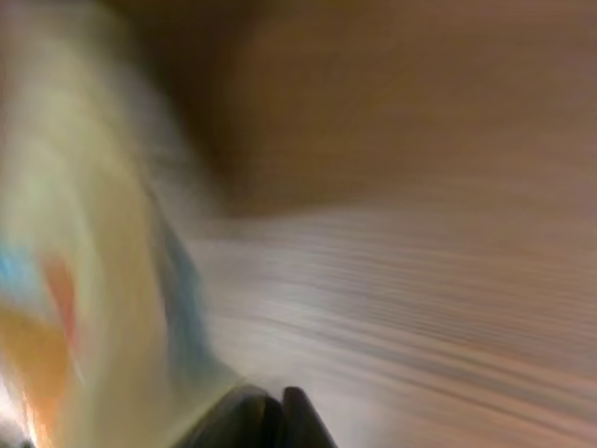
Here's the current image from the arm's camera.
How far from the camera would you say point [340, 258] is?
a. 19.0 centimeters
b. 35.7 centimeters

a. 19.0 centimeters

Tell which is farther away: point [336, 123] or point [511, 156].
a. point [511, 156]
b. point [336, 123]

b. point [336, 123]

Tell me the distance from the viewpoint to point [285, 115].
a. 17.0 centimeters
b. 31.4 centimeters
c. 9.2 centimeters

a. 17.0 centimeters

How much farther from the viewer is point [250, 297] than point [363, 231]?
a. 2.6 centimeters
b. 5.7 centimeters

b. 5.7 centimeters

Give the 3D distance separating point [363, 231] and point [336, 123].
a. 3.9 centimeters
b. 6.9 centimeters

a. 3.9 centimeters

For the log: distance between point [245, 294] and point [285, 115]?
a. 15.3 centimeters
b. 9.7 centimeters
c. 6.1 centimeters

b. 9.7 centimeters

